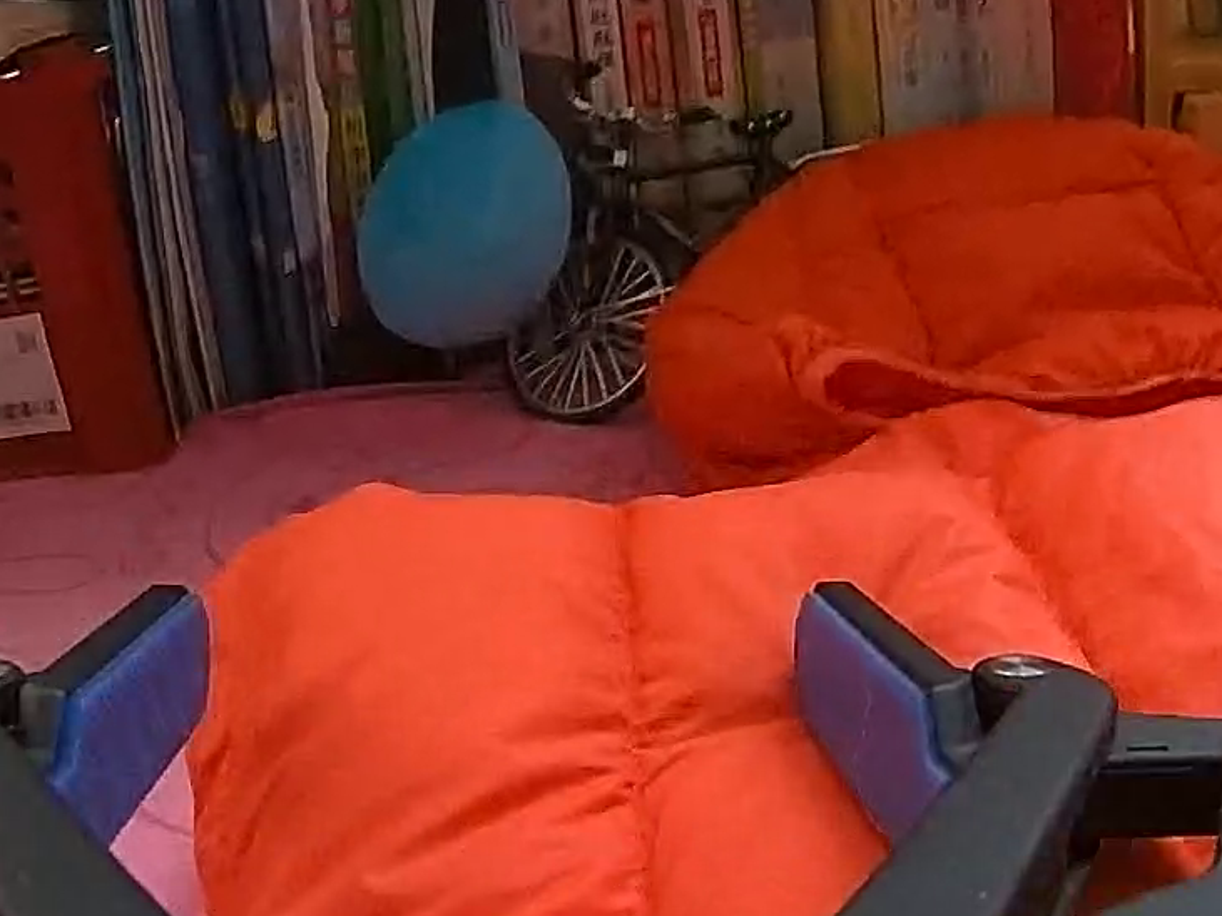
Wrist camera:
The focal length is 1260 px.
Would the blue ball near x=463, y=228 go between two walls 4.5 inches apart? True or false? True.
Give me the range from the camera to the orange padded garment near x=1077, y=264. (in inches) 14.1 inches.
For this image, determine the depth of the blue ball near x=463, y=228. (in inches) 14.8 inches.
